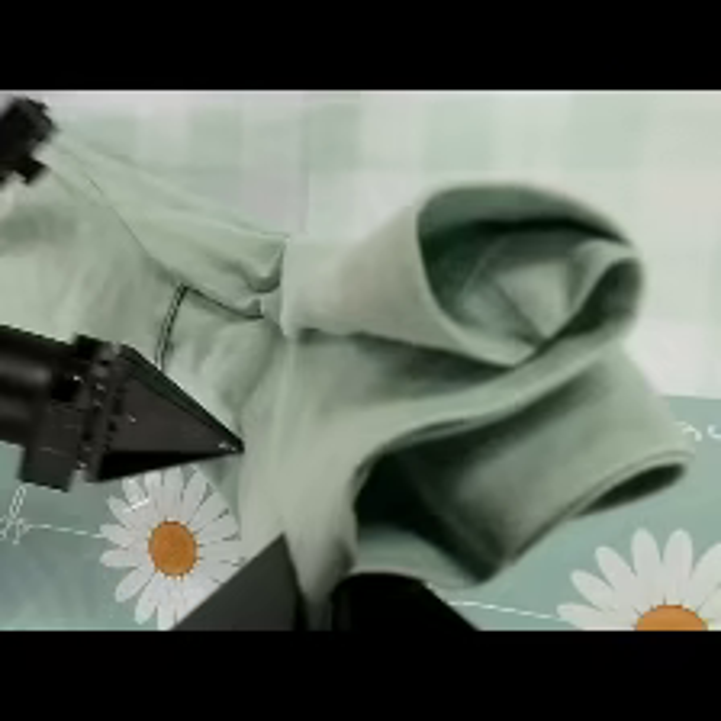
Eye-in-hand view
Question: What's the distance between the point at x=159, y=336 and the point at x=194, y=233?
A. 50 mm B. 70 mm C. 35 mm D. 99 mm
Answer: B

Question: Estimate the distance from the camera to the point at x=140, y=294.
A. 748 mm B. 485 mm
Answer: B

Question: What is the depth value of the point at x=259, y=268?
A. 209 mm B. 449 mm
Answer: B

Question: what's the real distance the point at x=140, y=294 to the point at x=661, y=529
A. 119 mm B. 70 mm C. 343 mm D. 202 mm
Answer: C

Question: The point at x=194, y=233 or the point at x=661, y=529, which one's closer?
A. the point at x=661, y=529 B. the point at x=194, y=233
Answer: A

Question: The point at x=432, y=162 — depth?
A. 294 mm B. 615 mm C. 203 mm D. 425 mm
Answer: D

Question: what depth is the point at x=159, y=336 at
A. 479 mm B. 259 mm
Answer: A

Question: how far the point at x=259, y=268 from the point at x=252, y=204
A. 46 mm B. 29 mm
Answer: A

